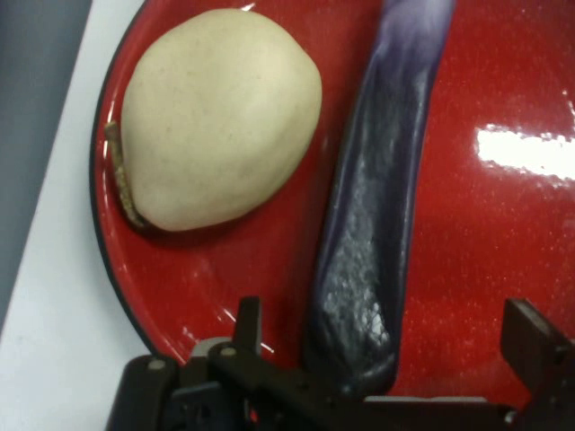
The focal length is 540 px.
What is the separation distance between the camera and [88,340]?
0.794ft

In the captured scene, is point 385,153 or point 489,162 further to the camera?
point 489,162

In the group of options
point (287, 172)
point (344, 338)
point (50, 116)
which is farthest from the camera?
point (50, 116)

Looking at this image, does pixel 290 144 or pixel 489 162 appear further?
pixel 489 162

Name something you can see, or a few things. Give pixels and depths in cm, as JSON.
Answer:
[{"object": "eggplant", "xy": [377, 224], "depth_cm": 20.3}, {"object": "red plate", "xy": [504, 269], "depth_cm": 23.0}]

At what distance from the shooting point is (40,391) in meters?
0.240

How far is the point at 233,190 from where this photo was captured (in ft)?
0.664

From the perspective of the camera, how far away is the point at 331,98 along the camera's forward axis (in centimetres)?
24.9

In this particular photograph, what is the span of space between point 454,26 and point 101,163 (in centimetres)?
16.7

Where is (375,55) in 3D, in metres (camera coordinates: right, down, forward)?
(0.035, -0.064, 0.218)

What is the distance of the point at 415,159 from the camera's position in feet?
0.685

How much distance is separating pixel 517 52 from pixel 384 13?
0.067m

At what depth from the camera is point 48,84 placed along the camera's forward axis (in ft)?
0.900

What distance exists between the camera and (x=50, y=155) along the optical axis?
0.847 feet

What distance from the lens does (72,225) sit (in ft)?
0.826

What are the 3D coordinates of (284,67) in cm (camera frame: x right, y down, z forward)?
(-0.1, -5.3, 19.7)

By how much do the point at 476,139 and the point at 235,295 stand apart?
0.126 m

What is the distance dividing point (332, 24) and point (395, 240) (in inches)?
4.42
